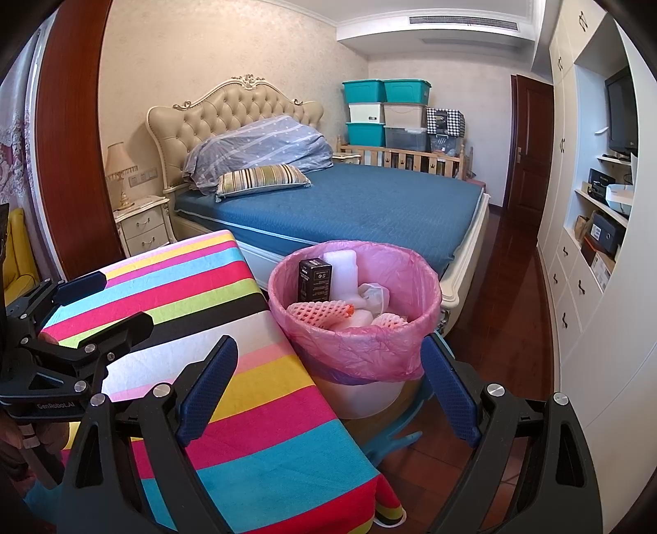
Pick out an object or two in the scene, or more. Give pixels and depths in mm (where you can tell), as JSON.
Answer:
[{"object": "black box", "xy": [315, 279], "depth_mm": 390}, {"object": "blue bed", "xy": [361, 206], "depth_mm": 1102}, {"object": "lamp", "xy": [120, 162]}, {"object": "pink liner", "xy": [361, 349], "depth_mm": 239}]

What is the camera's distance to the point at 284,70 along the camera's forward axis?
2.172 metres

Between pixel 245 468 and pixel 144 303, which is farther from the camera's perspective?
pixel 144 303

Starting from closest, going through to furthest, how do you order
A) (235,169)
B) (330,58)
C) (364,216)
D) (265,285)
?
(364,216), (265,285), (235,169), (330,58)

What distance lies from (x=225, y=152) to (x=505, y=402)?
74.81 inches

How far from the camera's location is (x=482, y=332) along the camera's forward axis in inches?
47.37

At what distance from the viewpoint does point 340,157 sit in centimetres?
301.2

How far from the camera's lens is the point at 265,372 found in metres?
0.236

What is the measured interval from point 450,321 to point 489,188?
3.389 metres

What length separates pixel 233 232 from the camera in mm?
1266

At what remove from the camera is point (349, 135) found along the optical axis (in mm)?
3251

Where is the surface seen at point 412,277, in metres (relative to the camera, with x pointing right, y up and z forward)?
(0.129, -0.009, 0.385)

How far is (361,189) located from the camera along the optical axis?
1.395 m

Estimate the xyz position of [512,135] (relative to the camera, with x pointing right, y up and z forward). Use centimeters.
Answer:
(253.5, 190.0, 245.8)

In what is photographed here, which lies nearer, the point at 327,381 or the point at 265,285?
the point at 327,381

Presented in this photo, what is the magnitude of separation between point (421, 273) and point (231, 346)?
0.311m

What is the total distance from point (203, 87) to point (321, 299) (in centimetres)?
234.1

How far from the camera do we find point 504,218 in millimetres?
2914
